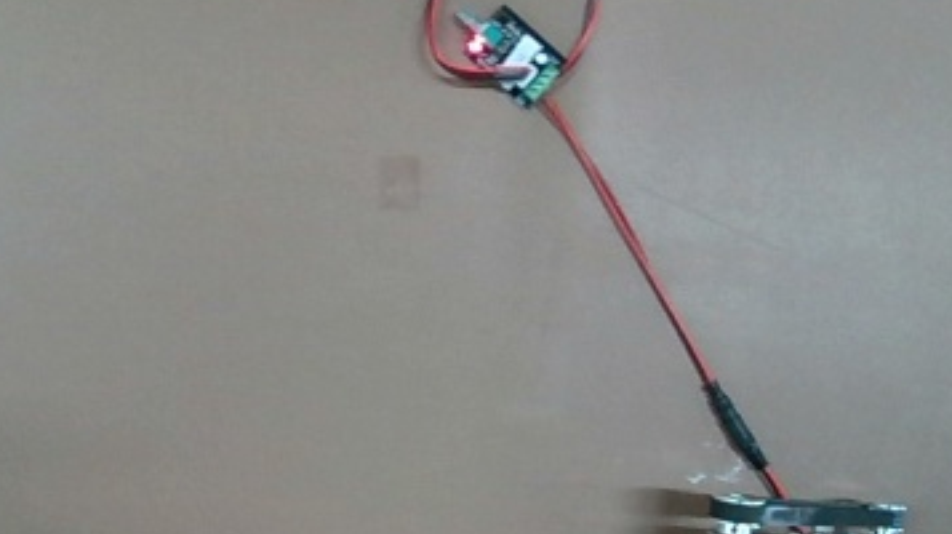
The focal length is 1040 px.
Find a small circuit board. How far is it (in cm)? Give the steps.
Pixel: (500, 41)
Endpoints: (463, 13), (551, 87)
Apparent span = √((551 − 463)² + (87 − 13)²) = 115 px
True span ≈ 6.5 cm
Distance = focal length × true span ÷ apparent span = 1040 × 6.5 ÷ 115 = 58.8 cm
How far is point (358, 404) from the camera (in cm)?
59.7
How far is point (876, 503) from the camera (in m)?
0.622
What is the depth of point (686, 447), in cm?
61.2
